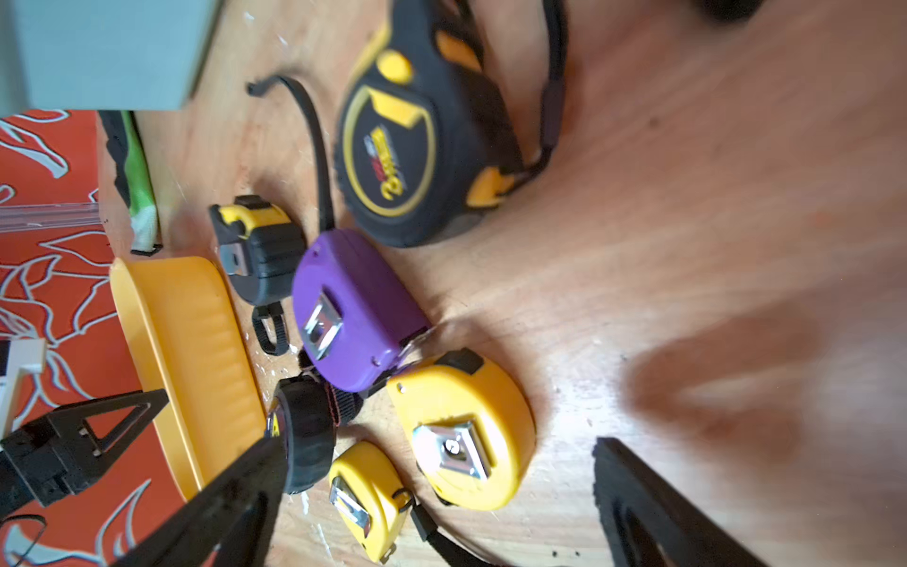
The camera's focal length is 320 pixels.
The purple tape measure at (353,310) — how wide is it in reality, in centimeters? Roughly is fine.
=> 6 cm.
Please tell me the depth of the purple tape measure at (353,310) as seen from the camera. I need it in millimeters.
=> 143 mm.
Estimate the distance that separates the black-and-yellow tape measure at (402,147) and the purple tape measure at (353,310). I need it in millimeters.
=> 74 mm.
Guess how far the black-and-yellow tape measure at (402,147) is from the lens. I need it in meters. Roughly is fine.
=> 0.10 m.
